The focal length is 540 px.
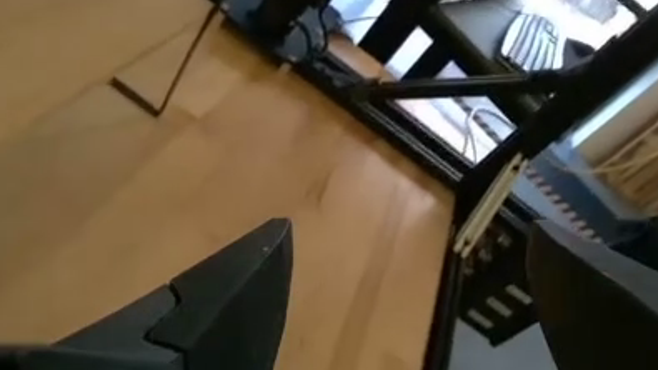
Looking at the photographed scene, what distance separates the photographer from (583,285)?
0.269 feet

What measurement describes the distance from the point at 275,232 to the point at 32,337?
347 mm

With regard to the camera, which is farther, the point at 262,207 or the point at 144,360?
the point at 262,207

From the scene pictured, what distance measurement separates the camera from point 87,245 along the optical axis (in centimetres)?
43.3

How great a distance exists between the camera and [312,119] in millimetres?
691

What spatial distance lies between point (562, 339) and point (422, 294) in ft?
1.739

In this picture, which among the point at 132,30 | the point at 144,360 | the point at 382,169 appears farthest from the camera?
the point at 382,169

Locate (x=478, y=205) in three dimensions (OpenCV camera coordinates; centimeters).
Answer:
(19.8, 2.7, 70.2)

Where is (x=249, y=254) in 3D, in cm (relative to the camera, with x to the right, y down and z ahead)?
(-1.3, 1.1, 8.8)

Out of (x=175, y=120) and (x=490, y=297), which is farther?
(x=490, y=297)

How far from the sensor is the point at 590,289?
81 millimetres

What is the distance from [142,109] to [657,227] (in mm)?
680

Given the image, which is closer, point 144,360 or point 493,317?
point 144,360

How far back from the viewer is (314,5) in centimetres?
68.7

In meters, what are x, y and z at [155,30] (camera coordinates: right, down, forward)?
(-0.127, -0.114, 0.398)

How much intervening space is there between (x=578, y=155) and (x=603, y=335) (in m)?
3.857

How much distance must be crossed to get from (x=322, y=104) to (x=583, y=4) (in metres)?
3.161

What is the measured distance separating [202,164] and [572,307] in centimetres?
49.1

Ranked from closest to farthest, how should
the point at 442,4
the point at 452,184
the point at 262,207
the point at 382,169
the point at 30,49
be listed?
the point at 30,49, the point at 262,207, the point at 382,169, the point at 452,184, the point at 442,4

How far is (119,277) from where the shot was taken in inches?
16.98

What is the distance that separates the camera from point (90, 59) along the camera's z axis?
1.138 feet

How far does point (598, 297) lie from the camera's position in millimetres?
79

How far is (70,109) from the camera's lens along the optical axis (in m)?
0.499
